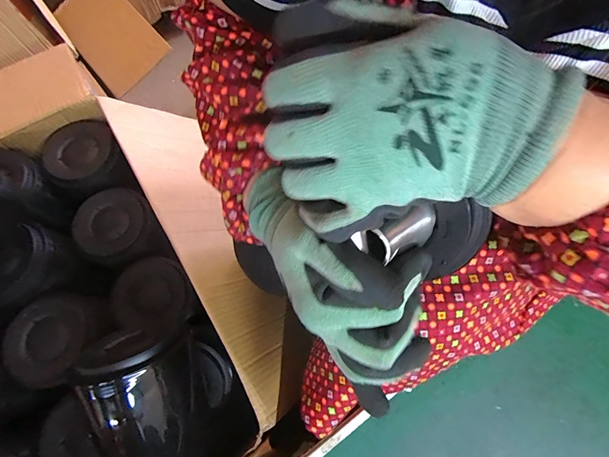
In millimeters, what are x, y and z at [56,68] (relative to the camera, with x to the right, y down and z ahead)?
(-533, -343, 707)

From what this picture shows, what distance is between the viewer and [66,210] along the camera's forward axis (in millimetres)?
513

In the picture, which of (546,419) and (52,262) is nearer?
(546,419)

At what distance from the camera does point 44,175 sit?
0.51 metres

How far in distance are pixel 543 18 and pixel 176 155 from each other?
0.56 meters

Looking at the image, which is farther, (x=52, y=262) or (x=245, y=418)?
(x=245, y=418)

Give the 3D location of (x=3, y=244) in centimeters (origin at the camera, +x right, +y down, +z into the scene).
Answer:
(-41.3, 2.2, 45.2)

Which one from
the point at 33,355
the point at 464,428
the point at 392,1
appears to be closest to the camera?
the point at 392,1

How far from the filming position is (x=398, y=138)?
13.7 cm

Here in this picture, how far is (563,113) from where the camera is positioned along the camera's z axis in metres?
0.14

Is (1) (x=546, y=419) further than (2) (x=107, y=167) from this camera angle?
No

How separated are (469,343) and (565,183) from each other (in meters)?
0.21

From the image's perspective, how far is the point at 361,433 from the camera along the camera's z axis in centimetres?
35.4

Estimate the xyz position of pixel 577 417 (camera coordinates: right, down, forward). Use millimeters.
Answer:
(294, 204, 354)

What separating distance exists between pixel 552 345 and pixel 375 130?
0.39 metres

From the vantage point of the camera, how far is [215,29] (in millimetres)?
262

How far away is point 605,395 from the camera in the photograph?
14.22 inches

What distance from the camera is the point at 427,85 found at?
131 mm

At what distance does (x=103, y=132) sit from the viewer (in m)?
0.56

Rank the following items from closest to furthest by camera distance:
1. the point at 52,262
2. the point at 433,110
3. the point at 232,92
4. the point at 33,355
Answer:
the point at 433,110
the point at 232,92
the point at 33,355
the point at 52,262

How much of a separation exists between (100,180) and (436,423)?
0.58m

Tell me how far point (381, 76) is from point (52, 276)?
21.77 inches

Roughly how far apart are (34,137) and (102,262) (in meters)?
0.25
